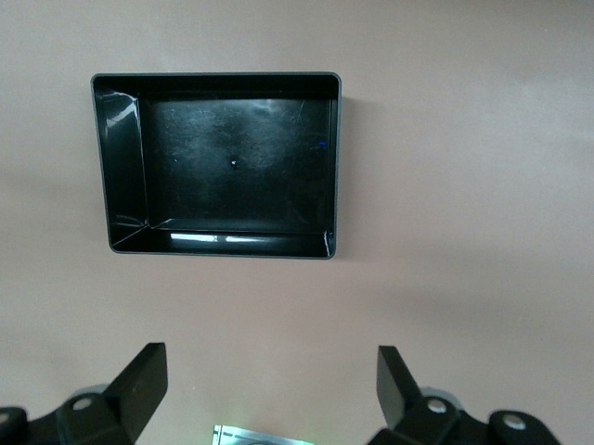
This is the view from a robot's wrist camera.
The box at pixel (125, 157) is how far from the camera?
54.5 cm.
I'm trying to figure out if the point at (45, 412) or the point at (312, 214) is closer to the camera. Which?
The point at (312, 214).
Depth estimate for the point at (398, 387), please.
11.7 cm.
